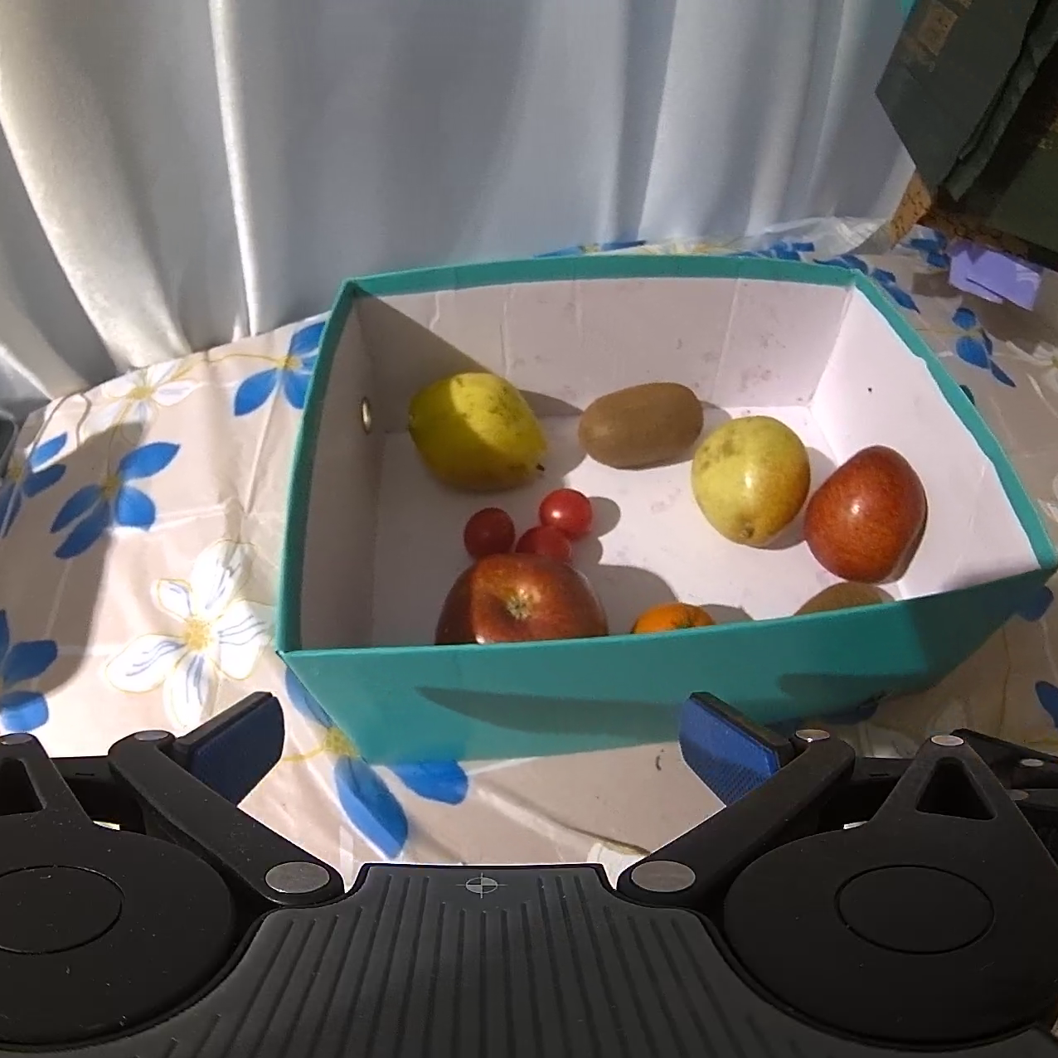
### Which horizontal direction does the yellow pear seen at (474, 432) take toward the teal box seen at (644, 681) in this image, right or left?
right

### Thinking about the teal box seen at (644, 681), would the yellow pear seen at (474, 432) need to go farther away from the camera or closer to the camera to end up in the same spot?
closer

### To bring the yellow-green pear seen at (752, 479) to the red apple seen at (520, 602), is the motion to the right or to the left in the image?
left

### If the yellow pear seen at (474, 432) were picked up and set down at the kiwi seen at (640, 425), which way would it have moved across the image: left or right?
right

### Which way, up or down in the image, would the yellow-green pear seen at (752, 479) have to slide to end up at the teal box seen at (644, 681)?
down

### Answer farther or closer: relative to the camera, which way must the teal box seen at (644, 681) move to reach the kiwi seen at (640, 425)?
farther

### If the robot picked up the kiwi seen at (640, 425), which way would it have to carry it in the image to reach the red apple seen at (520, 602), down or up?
down

